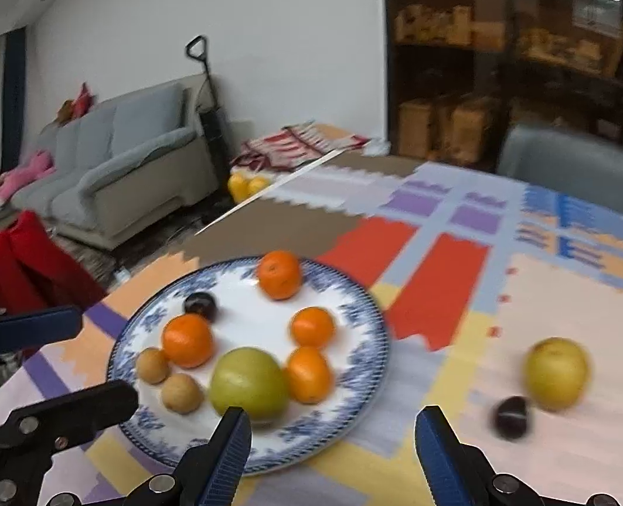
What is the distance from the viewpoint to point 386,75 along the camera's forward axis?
3.758 ft

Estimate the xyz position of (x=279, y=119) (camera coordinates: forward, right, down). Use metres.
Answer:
(1.853, -0.177, -0.722)

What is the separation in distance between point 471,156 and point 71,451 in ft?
4.516

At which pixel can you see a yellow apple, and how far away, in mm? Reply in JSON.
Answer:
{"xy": [557, 372], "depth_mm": 173}

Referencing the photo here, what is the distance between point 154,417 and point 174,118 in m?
2.149

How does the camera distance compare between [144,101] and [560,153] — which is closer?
[560,153]

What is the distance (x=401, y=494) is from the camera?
0.522 ft

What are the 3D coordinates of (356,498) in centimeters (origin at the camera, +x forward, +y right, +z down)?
(16.1, 2.3, 13.1)

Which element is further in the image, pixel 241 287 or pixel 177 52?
pixel 177 52

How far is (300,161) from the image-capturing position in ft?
4.509

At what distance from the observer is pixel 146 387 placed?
0.230 meters

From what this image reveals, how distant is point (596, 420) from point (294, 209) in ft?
1.337

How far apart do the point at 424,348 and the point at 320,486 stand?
12.8cm

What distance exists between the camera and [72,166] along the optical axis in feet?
8.818

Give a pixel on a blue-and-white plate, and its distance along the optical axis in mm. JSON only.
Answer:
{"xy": [357, 412], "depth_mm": 195}

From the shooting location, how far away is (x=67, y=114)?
277.1cm

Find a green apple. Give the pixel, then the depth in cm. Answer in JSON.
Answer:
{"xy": [248, 383], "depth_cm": 18.2}

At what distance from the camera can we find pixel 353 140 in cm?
149.5

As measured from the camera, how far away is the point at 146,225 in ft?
6.189

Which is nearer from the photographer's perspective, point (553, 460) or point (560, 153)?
point (553, 460)
